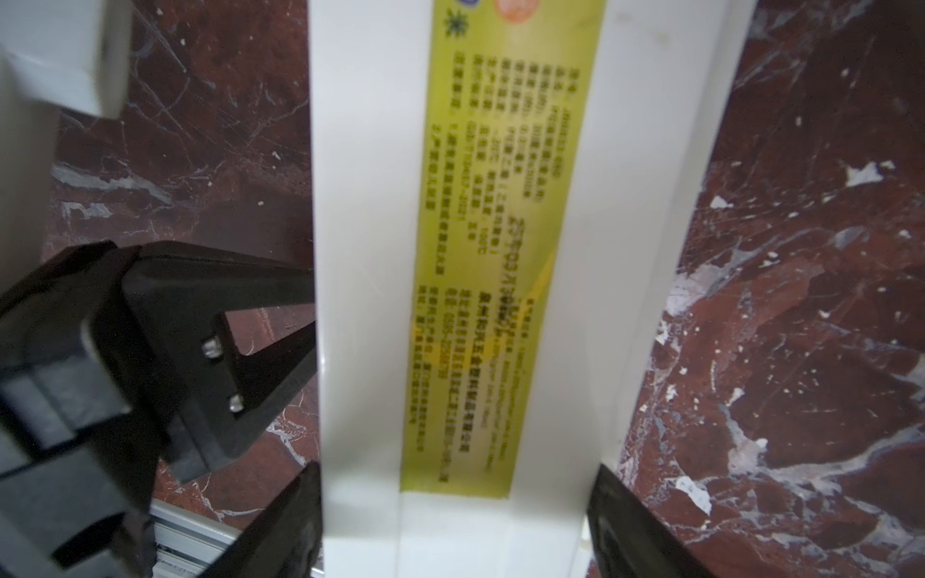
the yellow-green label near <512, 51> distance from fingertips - 99 mm.
